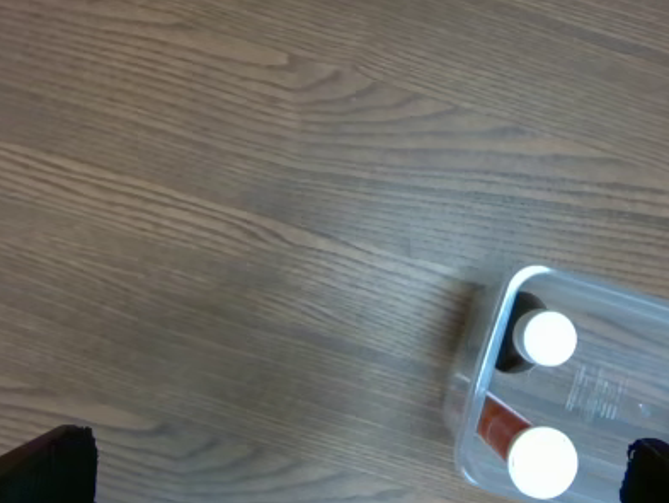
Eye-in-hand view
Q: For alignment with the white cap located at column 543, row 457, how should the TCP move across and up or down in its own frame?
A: 9.0 cm to the right, then 12.9 cm down.
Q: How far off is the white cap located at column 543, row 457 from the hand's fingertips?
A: 20.2 cm.
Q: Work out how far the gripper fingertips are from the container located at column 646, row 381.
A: 39.3 cm.
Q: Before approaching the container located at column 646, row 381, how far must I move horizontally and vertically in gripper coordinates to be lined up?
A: 21.8 cm to the right, then 19.2 cm down.
